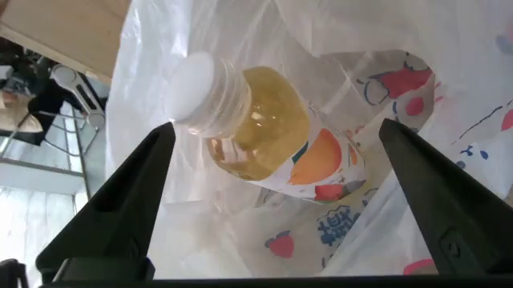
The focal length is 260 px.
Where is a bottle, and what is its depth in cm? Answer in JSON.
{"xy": [275, 143], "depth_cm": 13.8}
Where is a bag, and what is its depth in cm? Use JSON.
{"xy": [237, 230], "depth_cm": 27.5}
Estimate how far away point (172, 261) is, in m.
0.234
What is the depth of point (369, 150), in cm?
22.0
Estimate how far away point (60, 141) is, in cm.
284.8
